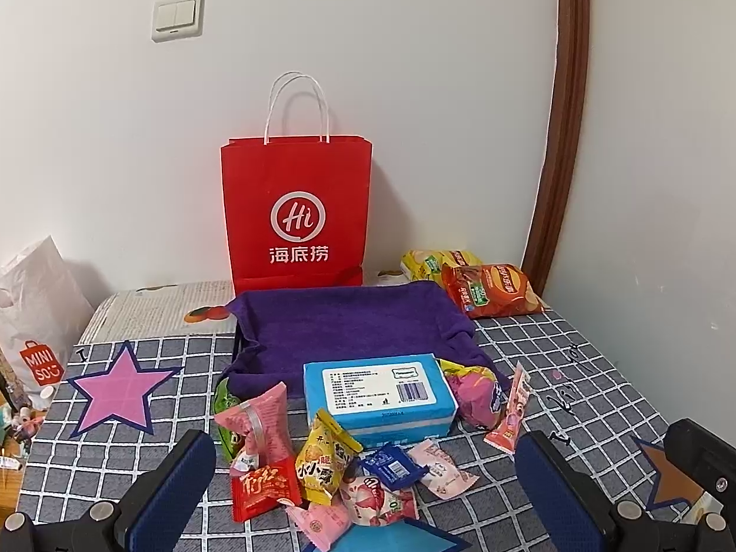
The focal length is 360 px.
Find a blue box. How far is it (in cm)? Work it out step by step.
Location: (383, 400)
Opposite edges: (306, 408), (453, 396)
Size in the image = √((453 − 306)² + (408 − 396)²) = 147 px
Physical size ≈ 15.7 cm
Distance from the camera = focal length × physical size / size in the image = 360 × 15.7 / 147 = 38.4 cm
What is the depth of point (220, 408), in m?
0.356
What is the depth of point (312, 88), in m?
0.523
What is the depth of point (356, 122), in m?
0.580
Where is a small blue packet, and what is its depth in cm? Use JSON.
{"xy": [390, 461], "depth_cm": 34.3}
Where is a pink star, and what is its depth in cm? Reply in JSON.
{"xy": [119, 392], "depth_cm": 40.5}
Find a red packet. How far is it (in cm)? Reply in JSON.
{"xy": [269, 485], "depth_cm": 30.5}
